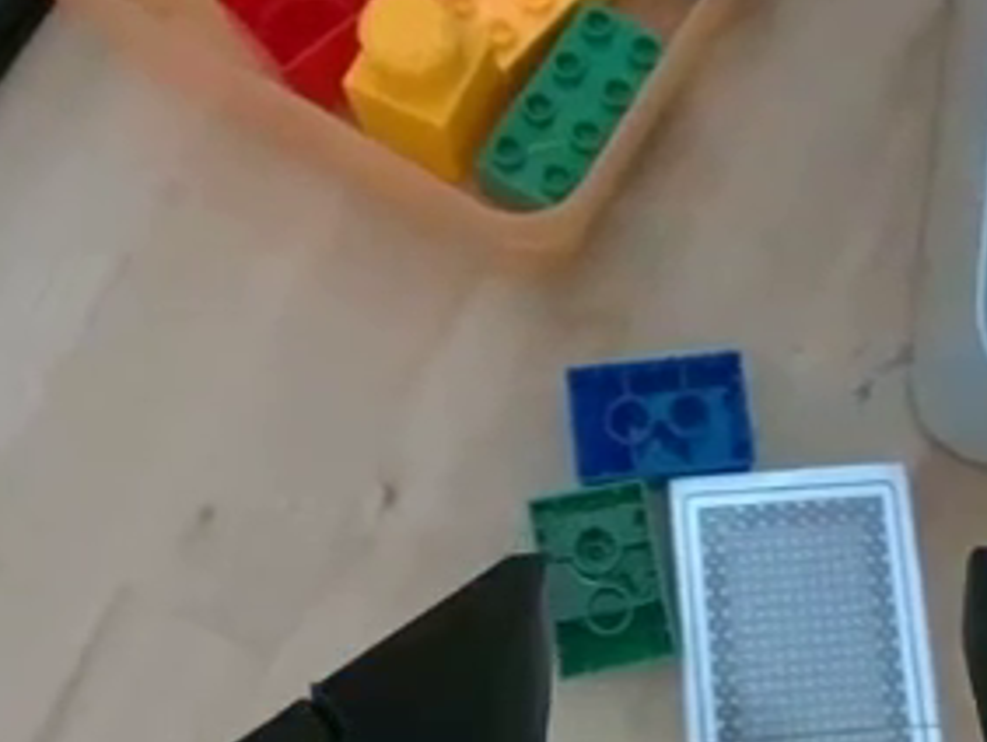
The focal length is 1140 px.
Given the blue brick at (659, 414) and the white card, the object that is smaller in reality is the blue brick.
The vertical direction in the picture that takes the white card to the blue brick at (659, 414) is up.
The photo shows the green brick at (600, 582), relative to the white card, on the left.
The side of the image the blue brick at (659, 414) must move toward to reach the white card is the right.
